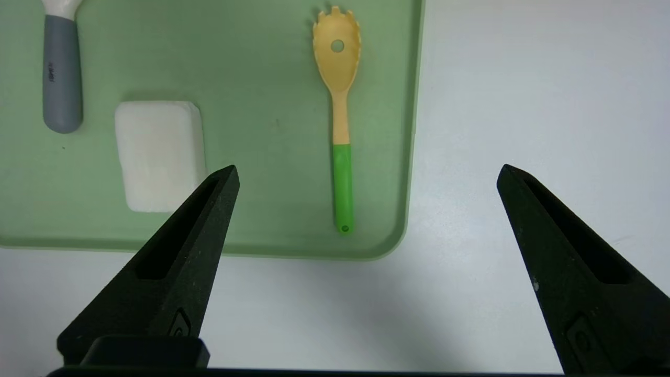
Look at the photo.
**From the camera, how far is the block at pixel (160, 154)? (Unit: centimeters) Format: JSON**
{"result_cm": 25.8}

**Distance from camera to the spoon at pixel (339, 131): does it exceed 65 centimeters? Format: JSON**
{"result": false}

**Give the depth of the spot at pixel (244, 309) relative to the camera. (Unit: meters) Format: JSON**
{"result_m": 0.317}

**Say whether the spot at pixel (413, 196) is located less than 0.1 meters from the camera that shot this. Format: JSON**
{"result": false}

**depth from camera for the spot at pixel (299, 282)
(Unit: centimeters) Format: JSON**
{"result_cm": 31.1}

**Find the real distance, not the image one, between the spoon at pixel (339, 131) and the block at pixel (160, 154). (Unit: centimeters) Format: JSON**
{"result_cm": 13.9}

